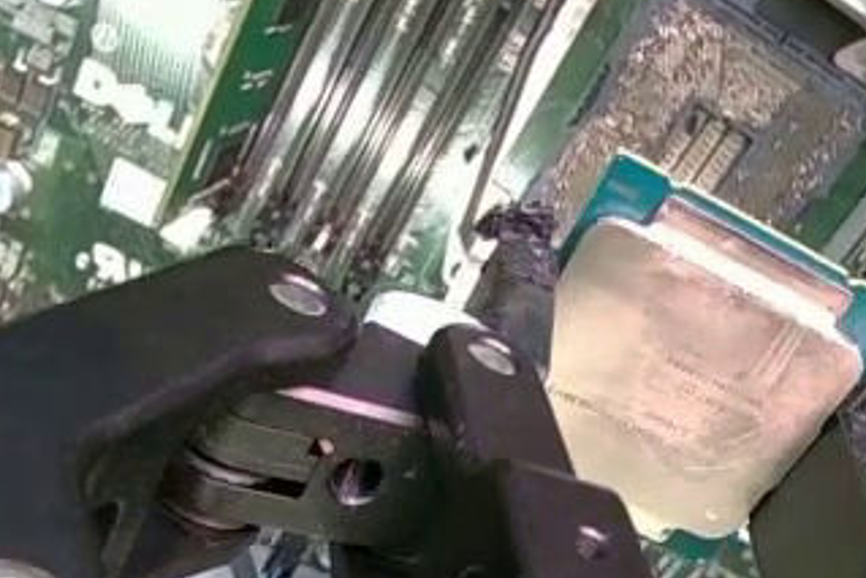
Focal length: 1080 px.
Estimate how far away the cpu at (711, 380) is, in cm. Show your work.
Real span ≈ 4.1 cm
Endpoints: (555, 290), (811, 438)
Span in the image = √((811 − 555)² + (438 − 290)²) = 296 px
Distance from the camera = focal length × real span / span in the image = 1080 × 4.1 / 296 = 15.0 cm
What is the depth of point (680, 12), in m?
0.198
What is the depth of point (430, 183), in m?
0.219
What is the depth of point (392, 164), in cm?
21.6
